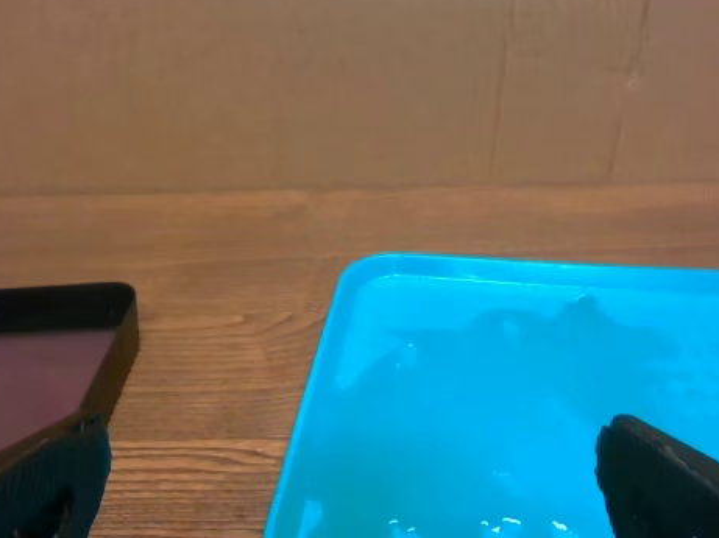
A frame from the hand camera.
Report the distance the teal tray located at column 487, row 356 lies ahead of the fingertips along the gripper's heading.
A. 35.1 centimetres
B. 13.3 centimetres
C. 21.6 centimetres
C
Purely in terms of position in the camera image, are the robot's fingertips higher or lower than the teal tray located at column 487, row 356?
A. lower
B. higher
A
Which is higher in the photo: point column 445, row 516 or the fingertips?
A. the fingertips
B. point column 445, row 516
A
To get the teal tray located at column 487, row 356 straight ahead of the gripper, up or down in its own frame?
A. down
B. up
A
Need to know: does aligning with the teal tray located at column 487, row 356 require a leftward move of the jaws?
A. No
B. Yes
A
